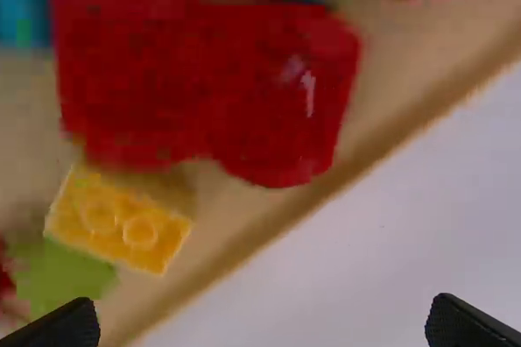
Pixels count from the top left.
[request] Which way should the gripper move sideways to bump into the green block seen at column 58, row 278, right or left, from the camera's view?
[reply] left
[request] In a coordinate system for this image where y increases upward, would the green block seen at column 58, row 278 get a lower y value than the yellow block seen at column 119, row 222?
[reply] yes
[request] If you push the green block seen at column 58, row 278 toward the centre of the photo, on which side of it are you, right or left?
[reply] left
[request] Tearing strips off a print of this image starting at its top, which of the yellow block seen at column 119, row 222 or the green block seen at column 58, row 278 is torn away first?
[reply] the yellow block
